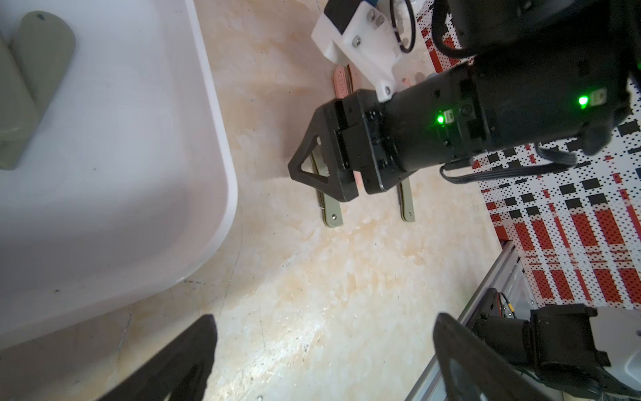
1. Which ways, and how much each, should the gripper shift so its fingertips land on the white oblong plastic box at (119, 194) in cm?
14 cm left, 2 cm up, 7 cm forward.
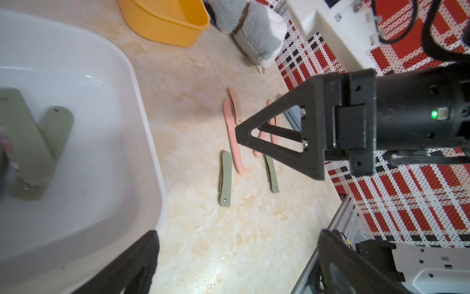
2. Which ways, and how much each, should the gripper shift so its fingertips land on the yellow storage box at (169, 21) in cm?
12 cm left, 14 cm up, 29 cm forward.
